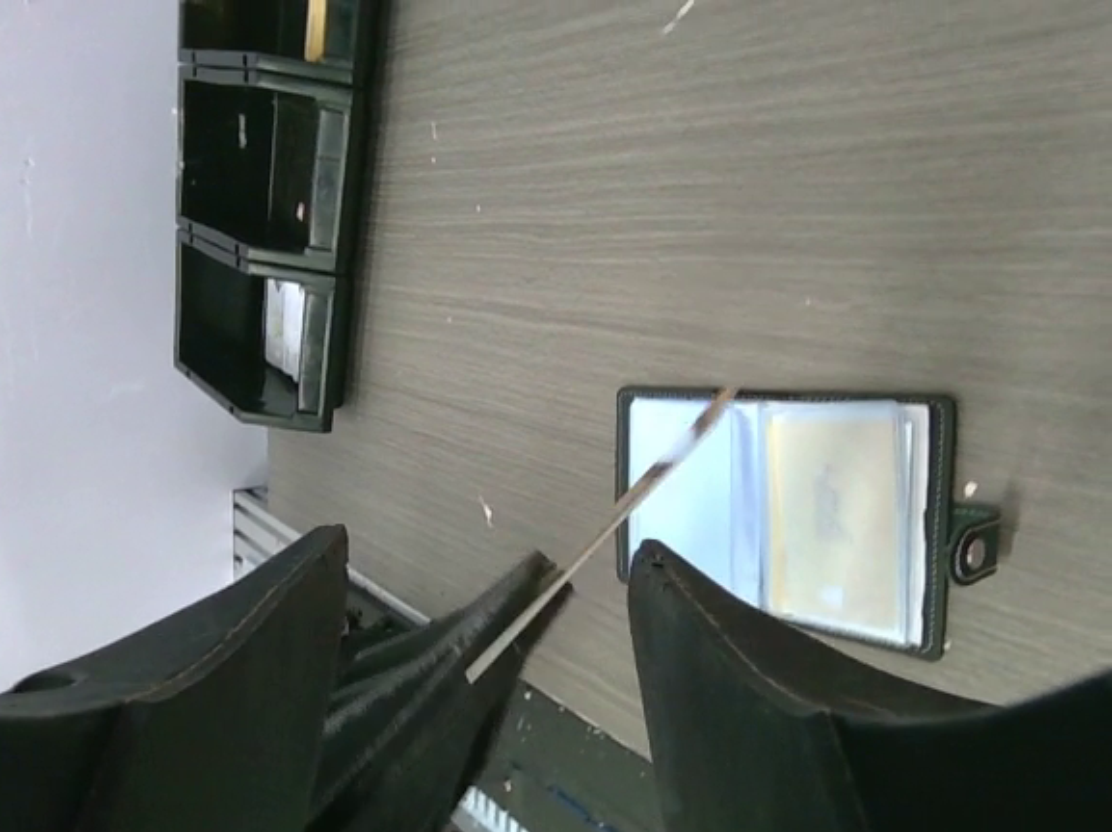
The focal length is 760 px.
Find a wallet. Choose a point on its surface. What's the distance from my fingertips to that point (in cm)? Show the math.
Where the fingertips would meet: at (484, 552), depth ≈ 14.9 cm
Wallet: at (814, 505), depth ≈ 31.4 cm
Forward = object depth − fingertip depth = 31.4 − 14.9 = 16.5 cm
Right of the fingertips ≈ 13.5 cm
Down from the fingertips ≈ 0.0 cm
Straight-line distance = √(forward² + right² + down²) = √(16.5² + 13.5² + 0.0²) = 21.3 cm
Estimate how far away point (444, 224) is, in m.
0.480
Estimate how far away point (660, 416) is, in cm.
36.8
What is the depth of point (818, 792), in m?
0.063
